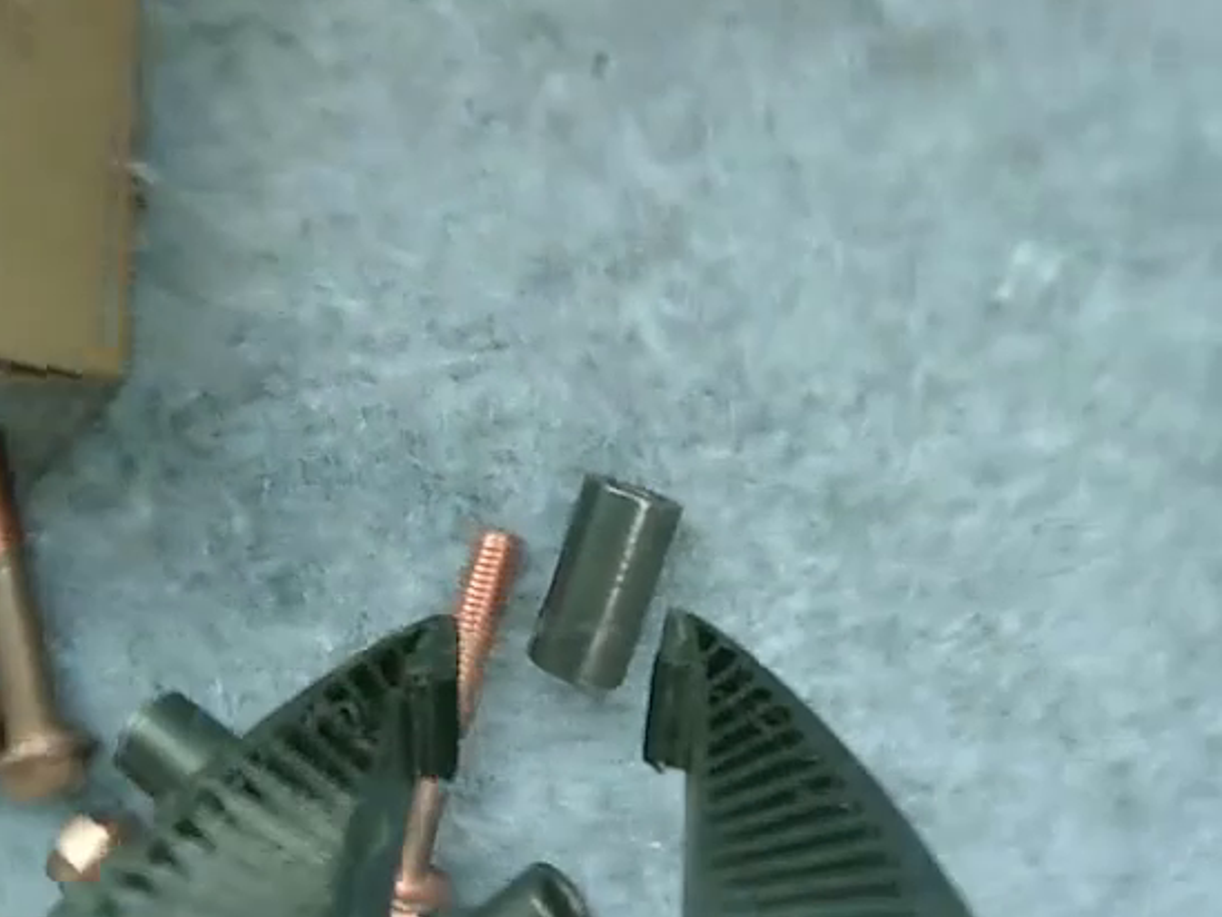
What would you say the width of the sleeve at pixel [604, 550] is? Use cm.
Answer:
1.7 cm
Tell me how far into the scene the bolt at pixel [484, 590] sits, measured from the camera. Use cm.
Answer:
18.1 cm
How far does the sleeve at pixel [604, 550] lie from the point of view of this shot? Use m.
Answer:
0.166 m
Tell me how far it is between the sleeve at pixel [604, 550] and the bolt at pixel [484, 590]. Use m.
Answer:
0.027 m
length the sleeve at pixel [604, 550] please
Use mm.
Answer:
34 mm
